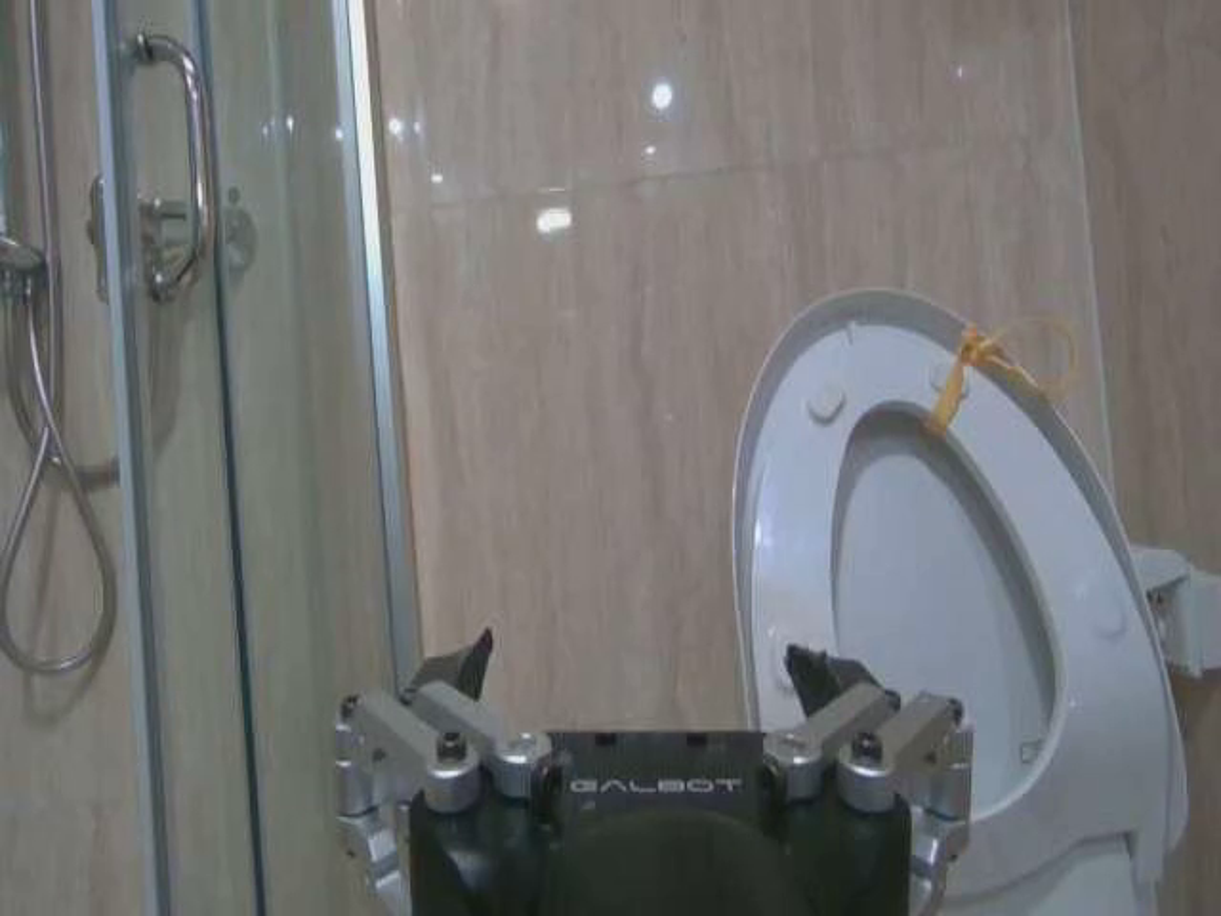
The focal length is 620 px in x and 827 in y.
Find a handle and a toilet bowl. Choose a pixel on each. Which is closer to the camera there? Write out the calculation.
Handle: pixel (172, 281), depth ≈ 49.1 cm
Toilet bowl: pixel (960, 562), depth ≈ 64.6 cm
Comparison: 49.1 < 64.6
Closer to the camera: handle
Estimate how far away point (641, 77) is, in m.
0.933
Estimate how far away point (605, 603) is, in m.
0.895
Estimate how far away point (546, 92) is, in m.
0.924
